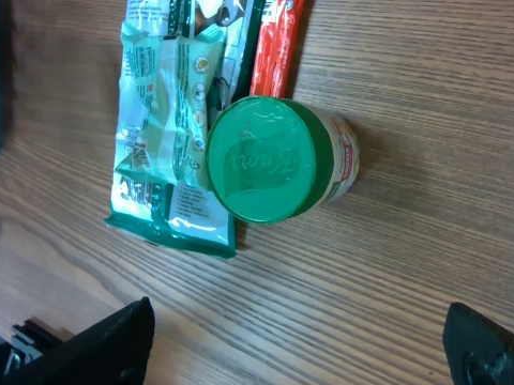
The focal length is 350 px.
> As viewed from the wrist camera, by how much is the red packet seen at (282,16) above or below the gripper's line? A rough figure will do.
8 centimetres up relative to the gripper axis.
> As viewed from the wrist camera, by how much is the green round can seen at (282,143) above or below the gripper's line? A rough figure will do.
2 centimetres up relative to the gripper axis.
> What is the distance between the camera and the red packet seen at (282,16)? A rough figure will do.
The red packet seen at (282,16) sits about 24 centimetres away.
